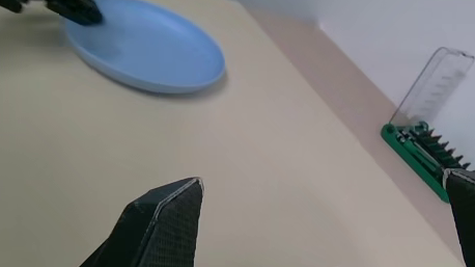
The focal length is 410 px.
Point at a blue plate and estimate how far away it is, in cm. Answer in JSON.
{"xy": [149, 35], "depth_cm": 51.3}
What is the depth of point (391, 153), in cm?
59.5
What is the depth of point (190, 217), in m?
0.093
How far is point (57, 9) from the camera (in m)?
0.410
